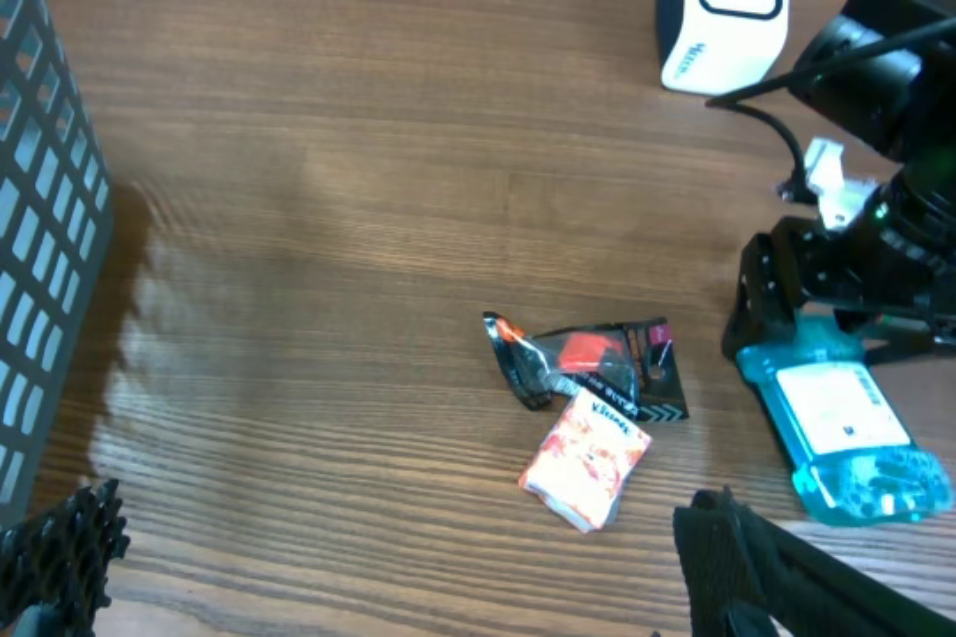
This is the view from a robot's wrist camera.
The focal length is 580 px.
Operator: Forward gap along the gripper's pointing direction between gripper tips and the mouthwash bottle at 870,480?
Robot: ~0.18 m.
Operator: Is the packet at 611,360 beyond where the jaws end up after a 0.6 m advance along their pointing direction?
Robot: No.
Operator: Would you say the mouthwash bottle at 870,480 is left or right of the gripper?
Robot: Right.
